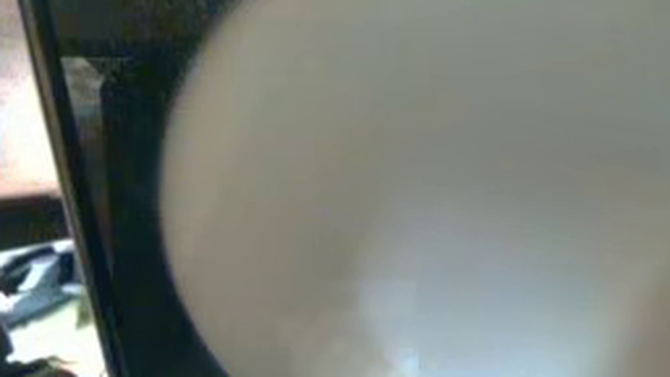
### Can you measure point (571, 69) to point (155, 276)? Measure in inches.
1.6 inches

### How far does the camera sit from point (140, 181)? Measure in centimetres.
7.8 centimetres

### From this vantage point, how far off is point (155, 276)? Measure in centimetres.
8.1 centimetres

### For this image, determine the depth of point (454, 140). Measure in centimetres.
7.1 centimetres

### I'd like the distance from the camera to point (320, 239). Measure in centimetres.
7.6 centimetres

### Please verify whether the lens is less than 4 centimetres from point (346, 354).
no

